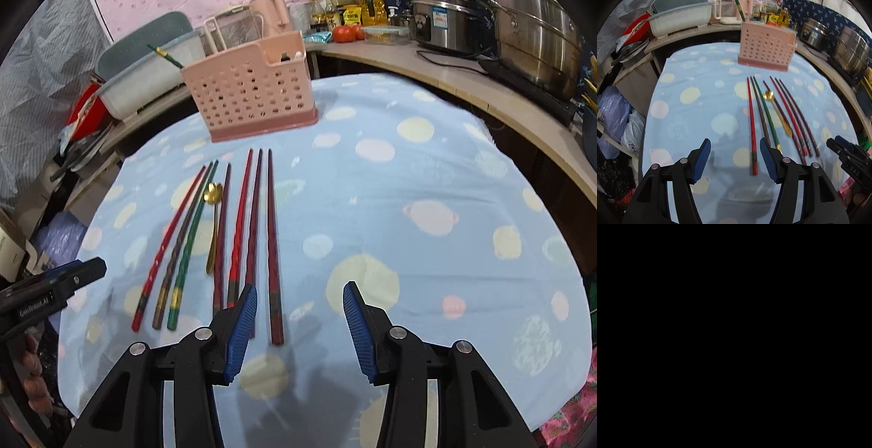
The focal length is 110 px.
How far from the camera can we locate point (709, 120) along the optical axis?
0.661ft

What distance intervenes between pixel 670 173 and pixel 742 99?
204mm

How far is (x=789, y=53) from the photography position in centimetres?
27.6

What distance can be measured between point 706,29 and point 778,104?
54.9 centimetres

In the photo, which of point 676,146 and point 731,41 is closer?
point 676,146

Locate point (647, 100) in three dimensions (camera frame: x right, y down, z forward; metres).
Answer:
(-0.651, -0.086, 0.591)

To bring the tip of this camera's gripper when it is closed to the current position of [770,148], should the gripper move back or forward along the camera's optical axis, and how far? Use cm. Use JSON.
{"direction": "back", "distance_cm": 3.9}

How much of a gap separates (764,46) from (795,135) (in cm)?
26.3

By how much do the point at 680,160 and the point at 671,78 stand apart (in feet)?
0.92

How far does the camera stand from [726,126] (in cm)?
19.7

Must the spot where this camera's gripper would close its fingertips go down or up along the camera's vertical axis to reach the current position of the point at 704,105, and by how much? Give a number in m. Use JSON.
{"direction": "up", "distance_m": 0.048}

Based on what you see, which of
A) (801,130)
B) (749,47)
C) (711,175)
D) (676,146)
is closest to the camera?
(711,175)

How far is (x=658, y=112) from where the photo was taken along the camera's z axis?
193 millimetres

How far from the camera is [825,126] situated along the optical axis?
20.9cm

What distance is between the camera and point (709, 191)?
0.422 ft

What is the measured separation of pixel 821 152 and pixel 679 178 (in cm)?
26.6

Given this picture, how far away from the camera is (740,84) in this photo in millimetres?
267

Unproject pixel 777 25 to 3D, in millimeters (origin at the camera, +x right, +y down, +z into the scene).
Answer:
(387, -791, 664)

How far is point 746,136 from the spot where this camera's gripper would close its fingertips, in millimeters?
62

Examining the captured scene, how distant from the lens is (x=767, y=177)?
14.7 centimetres

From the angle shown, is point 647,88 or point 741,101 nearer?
point 741,101

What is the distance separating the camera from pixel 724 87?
0.26 m

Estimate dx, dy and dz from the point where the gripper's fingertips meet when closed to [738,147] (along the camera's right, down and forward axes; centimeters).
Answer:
(0.7, 2.6, 4.5)

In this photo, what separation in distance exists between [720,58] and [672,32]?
17.74 inches

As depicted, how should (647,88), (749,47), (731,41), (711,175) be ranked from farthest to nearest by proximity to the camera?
(731,41) → (647,88) → (749,47) → (711,175)

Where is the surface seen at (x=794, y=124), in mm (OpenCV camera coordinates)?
(131, 28, 205)
